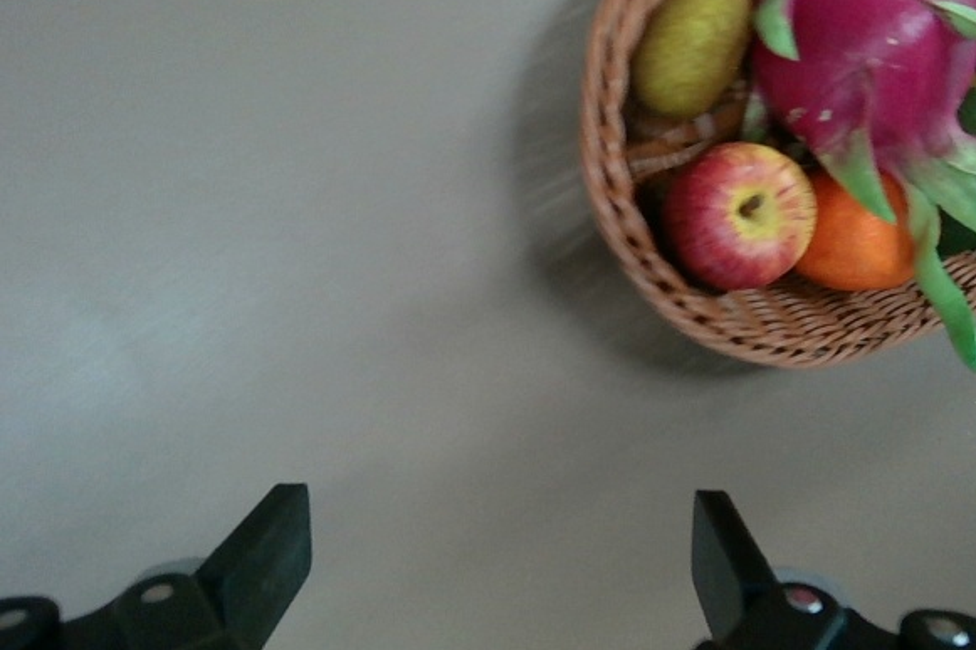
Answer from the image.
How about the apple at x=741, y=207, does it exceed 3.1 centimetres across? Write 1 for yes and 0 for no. 1
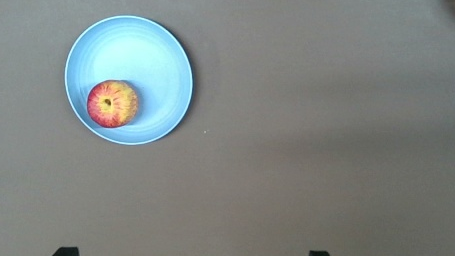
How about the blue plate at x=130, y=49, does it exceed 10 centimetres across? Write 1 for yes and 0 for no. 1
